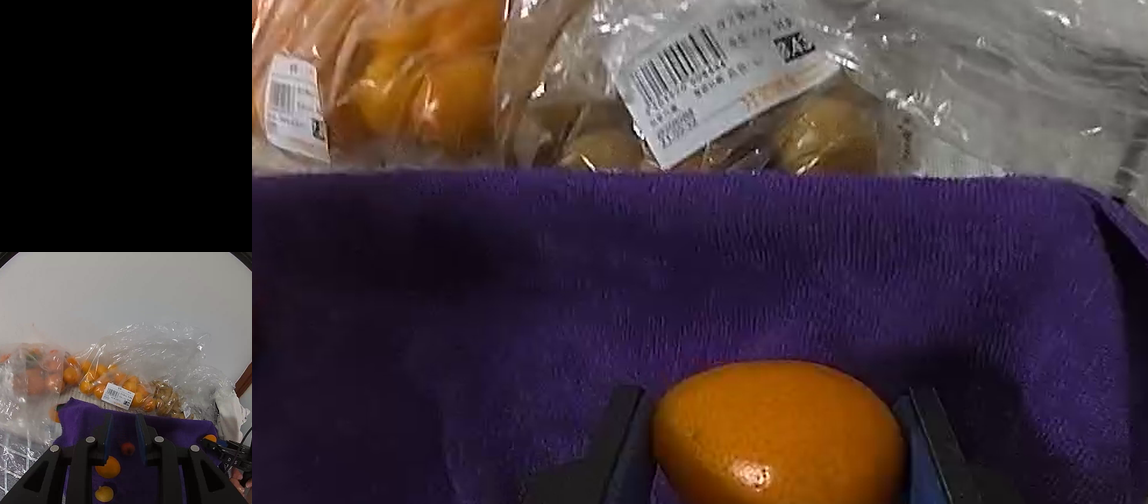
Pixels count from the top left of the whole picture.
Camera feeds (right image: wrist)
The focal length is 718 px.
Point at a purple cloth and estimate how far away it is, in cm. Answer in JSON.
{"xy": [483, 272], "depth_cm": 17.4}
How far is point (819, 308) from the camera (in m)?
0.146
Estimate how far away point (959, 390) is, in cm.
13.3
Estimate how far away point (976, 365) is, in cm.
13.1
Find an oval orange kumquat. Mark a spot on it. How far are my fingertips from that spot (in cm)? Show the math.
Where the fingertips would meet: at (781, 421), depth ≈ 12.9 cm
Oval orange kumquat: at (779, 463), depth ≈ 9.7 cm
Ahead = object depth - fingertip depth = 9.7 - 12.9 = -3.2 cm
Right of the fingertips ≈ -0.1 cm
Down from the fingertips ≈ -0.3 cm
Total distance = √(ahead² + right² + down²) = √((-3.2)² + (-0.1)² + (-0.3)²) = 3.2 cm
